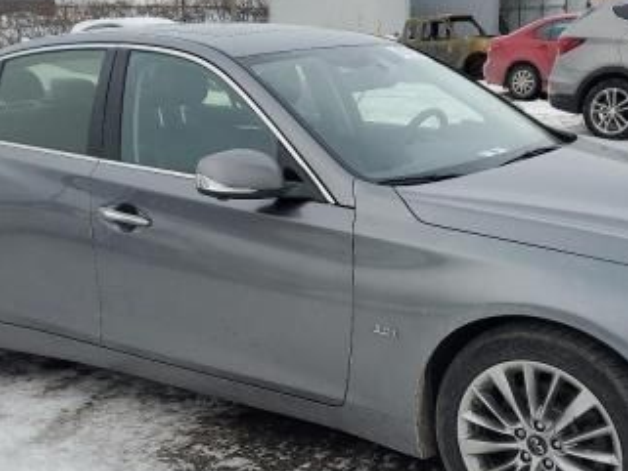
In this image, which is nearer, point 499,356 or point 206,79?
point 499,356

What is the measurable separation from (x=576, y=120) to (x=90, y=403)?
1035cm

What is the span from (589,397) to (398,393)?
2.02 ft

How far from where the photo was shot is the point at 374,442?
335 centimetres

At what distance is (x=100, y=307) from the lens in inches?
148

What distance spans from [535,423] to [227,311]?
3.68ft

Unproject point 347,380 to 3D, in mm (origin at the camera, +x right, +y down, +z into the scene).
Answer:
(106, 460, 3155)

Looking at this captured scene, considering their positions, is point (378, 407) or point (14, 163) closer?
point (378, 407)

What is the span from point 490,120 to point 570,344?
1.50 metres

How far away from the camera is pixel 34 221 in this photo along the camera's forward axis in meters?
3.91

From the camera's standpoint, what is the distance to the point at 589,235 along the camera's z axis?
2.80m

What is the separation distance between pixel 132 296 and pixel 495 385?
1.44 m

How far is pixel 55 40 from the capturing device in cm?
425

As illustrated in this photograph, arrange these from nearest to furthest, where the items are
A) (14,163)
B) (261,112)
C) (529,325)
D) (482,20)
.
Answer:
(529,325) → (261,112) → (14,163) → (482,20)

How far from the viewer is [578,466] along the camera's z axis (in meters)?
2.78

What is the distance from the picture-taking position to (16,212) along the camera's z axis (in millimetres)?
3975

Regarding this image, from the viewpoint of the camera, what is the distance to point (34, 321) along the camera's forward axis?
404 centimetres

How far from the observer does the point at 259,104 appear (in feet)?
11.3

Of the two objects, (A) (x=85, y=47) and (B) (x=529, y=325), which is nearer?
(B) (x=529, y=325)

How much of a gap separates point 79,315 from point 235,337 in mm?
790

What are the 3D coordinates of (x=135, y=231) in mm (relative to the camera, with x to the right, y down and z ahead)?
(-633, -12, 3589)

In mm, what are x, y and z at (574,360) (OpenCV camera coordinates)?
(710, 341, 2697)

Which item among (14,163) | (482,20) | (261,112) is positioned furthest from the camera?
(482,20)
